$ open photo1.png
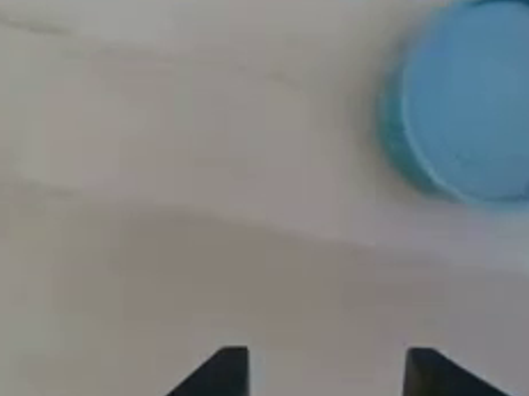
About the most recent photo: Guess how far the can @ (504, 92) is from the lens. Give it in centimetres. approximately 22.1 centimetres
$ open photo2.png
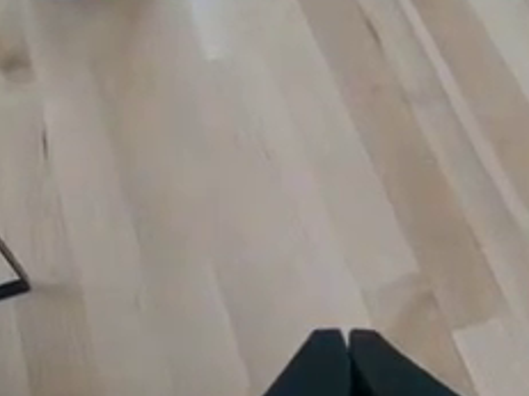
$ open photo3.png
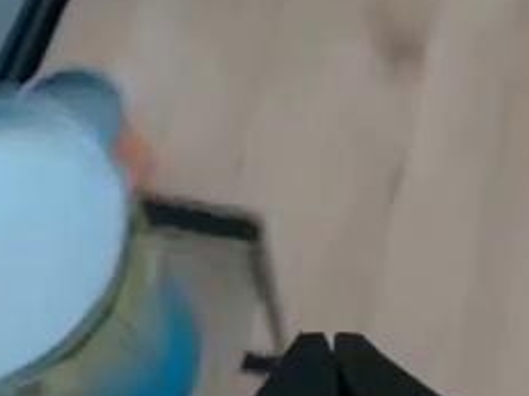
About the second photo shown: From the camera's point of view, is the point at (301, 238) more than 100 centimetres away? nope
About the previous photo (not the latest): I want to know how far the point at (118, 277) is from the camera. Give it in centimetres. approximately 53.1 centimetres
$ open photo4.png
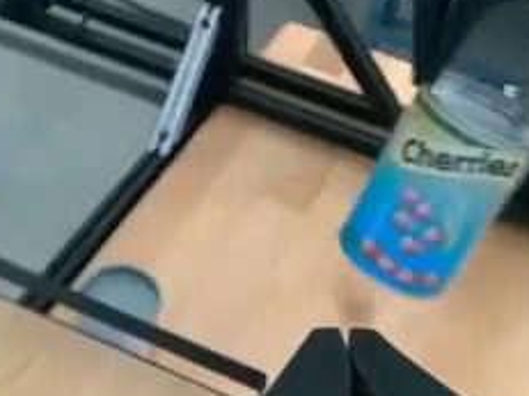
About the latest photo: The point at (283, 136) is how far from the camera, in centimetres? approximately 78.2 centimetres
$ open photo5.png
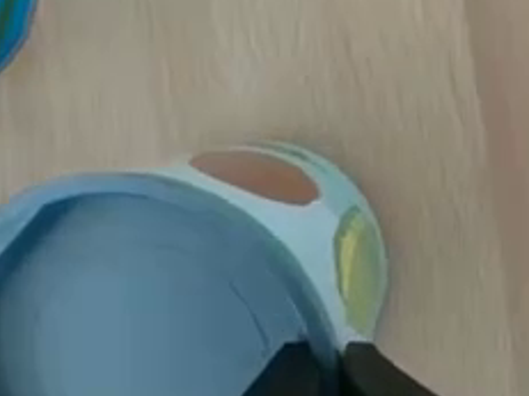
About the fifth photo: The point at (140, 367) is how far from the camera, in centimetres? approximately 11.3 centimetres
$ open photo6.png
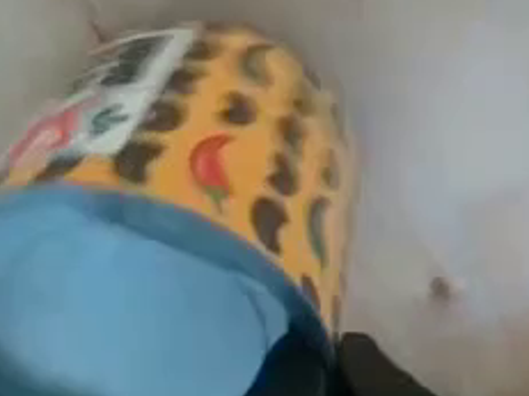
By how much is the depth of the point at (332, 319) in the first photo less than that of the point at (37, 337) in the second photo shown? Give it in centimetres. 26.2 centimetres
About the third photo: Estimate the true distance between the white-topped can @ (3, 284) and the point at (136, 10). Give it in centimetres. approximately 37.1 centimetres
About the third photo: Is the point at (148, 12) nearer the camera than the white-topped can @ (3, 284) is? nope
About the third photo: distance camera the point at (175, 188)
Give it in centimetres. approximately 42.9 centimetres
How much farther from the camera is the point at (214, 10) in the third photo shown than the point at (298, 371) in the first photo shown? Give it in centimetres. 23.8 centimetres
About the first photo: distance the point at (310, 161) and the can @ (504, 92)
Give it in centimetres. approximately 6.4 centimetres
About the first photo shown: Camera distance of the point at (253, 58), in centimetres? approximately 24.2 centimetres
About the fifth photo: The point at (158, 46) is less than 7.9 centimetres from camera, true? nope
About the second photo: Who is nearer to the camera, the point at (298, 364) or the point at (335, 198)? the point at (298, 364)
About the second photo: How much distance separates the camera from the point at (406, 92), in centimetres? approximately 61.3 centimetres
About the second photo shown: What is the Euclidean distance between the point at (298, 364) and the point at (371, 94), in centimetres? approximately 53.7 centimetres
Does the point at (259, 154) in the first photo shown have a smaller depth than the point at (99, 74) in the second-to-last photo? nope
